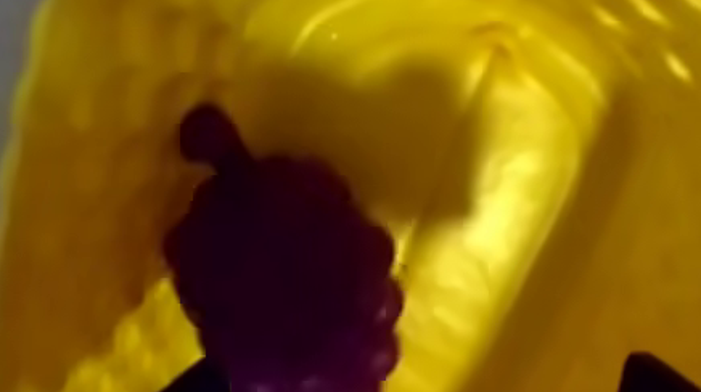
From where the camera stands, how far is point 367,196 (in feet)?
0.716

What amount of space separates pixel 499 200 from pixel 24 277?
6.17 inches

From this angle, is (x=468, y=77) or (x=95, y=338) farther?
(x=468, y=77)

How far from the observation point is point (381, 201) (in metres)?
0.219

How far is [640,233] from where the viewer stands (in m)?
0.193

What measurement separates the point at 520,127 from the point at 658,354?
0.091m

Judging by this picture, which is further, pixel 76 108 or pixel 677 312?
pixel 677 312

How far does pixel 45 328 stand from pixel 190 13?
91 mm

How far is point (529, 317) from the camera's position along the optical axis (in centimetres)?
22.4

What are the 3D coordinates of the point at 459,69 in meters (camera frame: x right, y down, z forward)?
(0.037, -0.044, 0.210)

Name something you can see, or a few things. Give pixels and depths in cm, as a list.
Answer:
- yellow basket (674,159): 18.0 cm

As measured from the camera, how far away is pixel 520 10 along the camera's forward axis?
0.201 metres

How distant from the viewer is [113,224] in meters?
0.164

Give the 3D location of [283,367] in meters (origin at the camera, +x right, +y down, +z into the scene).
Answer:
(-0.019, 0.047, 0.167)

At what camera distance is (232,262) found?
0.169m

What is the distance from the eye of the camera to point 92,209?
0.504 feet

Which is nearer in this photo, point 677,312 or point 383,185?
point 677,312

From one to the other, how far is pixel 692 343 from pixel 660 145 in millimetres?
67
